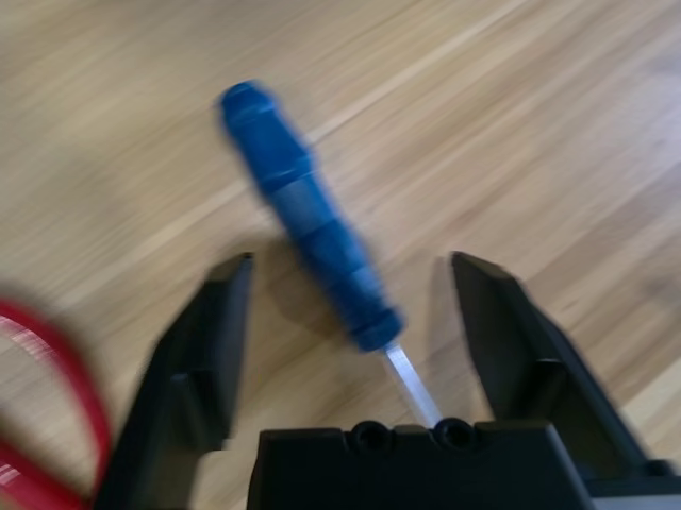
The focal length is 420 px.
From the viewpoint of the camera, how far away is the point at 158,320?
12.5cm

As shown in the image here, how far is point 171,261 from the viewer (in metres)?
0.126

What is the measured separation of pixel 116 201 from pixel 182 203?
0.064 ft

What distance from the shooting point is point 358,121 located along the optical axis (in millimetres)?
135

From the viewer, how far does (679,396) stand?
0.142 m

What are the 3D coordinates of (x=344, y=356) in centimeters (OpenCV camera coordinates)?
(0.1, 3.0, 12.9)

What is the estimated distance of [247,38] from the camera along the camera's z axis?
129mm

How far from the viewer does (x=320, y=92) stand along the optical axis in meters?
0.134

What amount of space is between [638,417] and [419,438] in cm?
12.3

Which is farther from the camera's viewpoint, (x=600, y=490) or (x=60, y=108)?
(x=60, y=108)

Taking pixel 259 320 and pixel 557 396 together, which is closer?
pixel 557 396

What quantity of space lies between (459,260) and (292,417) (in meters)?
0.069

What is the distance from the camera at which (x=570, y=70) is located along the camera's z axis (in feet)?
0.462

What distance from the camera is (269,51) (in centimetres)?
13.1

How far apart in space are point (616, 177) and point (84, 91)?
0.564ft

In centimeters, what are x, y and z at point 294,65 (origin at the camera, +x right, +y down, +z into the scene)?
(-1.4, -6.1, 13.2)

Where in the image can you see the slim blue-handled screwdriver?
(313, 228)

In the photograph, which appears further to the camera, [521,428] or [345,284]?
[345,284]
